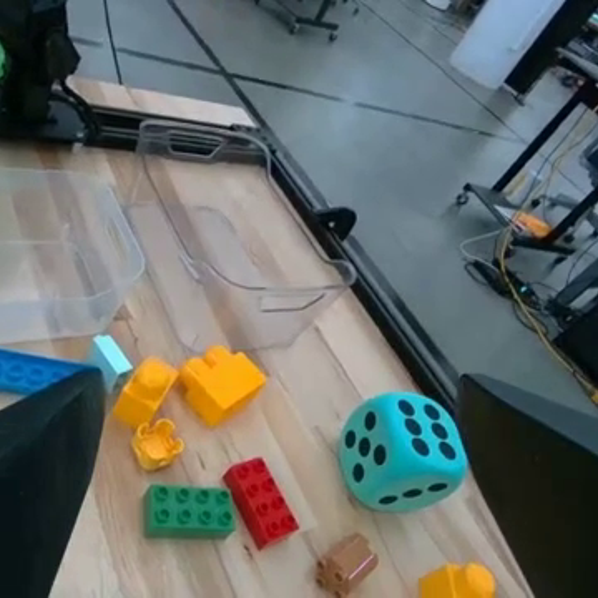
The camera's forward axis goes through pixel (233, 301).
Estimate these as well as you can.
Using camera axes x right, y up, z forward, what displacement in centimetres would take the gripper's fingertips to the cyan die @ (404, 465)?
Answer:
(13.2, -11.7, 33.5)
